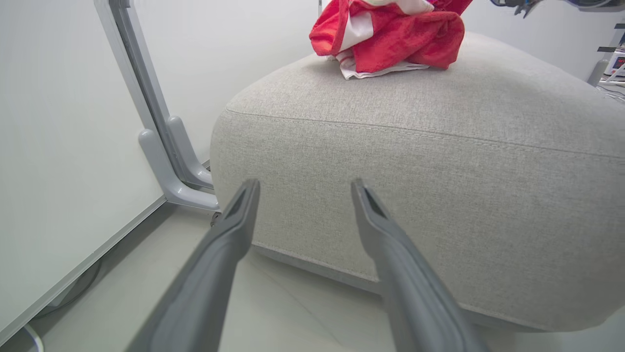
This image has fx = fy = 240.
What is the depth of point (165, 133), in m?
0.564
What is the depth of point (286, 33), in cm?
102.0
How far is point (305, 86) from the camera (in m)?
0.324
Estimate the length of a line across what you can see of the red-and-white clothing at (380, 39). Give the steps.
Real span ≈ 20.0 cm
Opposite edges: (310, 39), (462, 39)
Span in pixels = 462 - 310 = 152 px
